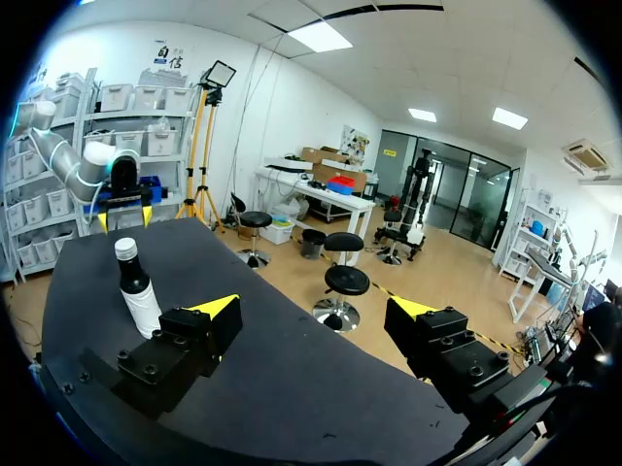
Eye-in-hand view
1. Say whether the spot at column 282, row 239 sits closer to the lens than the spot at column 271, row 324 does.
No
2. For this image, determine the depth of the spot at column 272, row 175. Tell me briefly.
Approximately 239 cm.
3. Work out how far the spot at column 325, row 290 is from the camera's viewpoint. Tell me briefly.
The spot at column 325, row 290 sits about 179 cm away.
